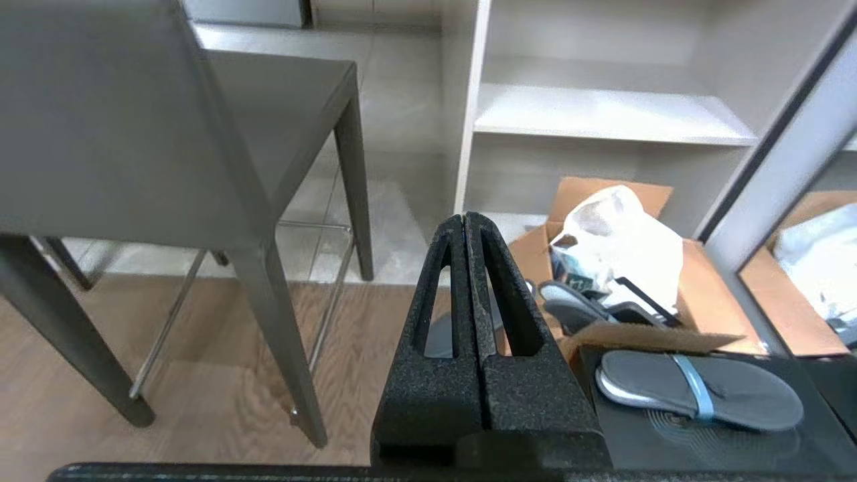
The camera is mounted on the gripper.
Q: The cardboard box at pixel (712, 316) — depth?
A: 82.7 centimetres.
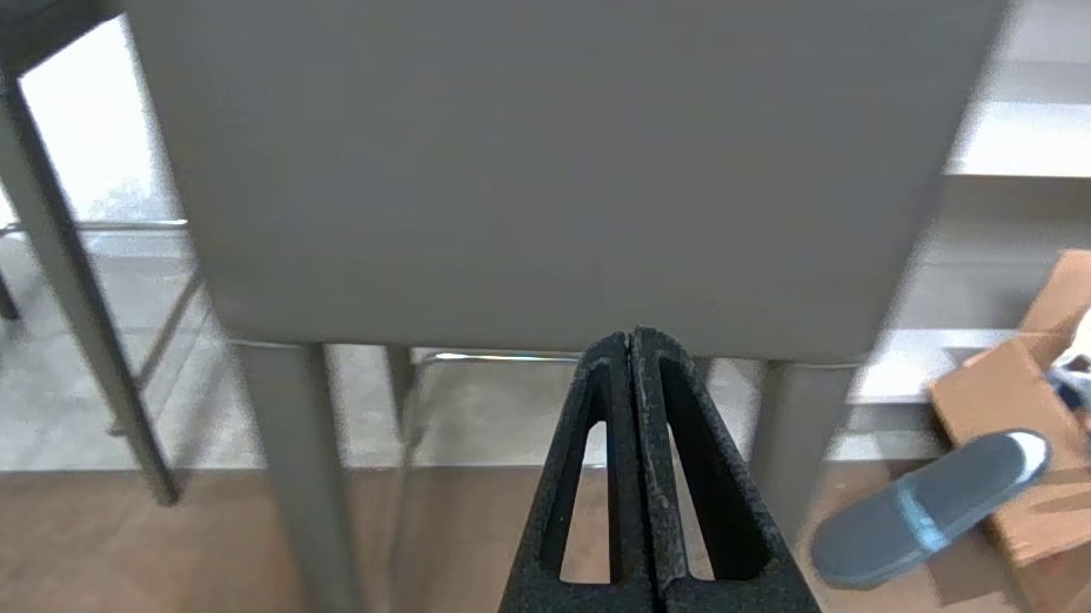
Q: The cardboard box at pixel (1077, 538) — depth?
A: 79.2 centimetres.
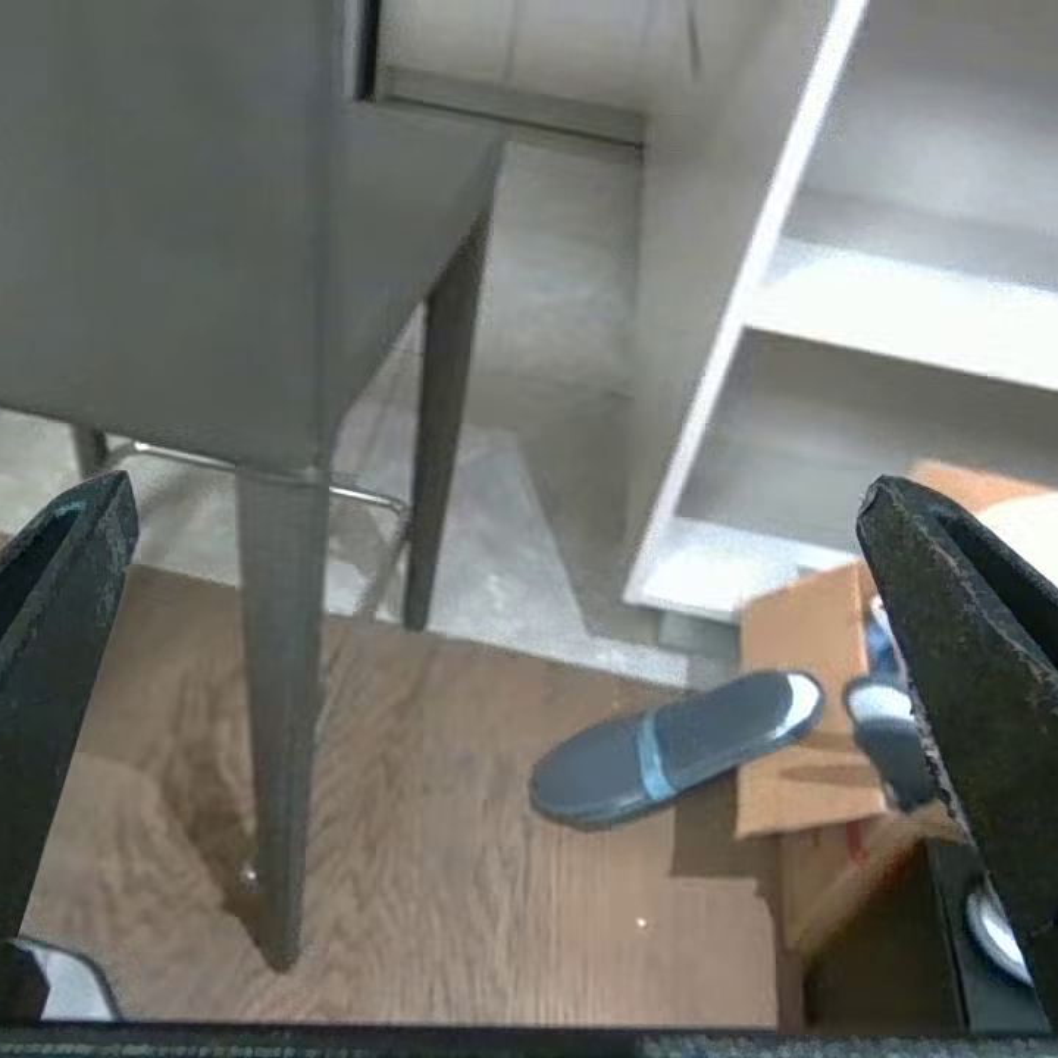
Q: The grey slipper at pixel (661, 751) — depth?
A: 87.5 centimetres.
